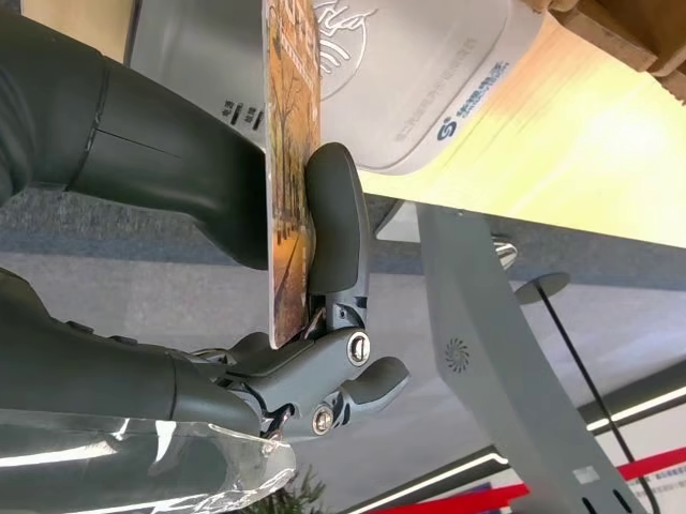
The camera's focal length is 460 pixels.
viewer distance to the spot at pixel <377, 305>: 209 centimeters
more remote of the spot at pixel <650, 176> and the spot at pixel <465, 263>: the spot at pixel <465, 263>
range to the spot at pixel <196, 343>: 190 centimeters
measured distance the spot at pixel <646, 383> to the spot at pixel <558, 403>: 506 centimeters
the spot at pixel <9, 214> depth from viewpoint: 108 centimeters
camera depth of the spot at pixel <646, 383>: 525 centimeters
the spot at pixel <558, 403> range from camera: 116 centimeters
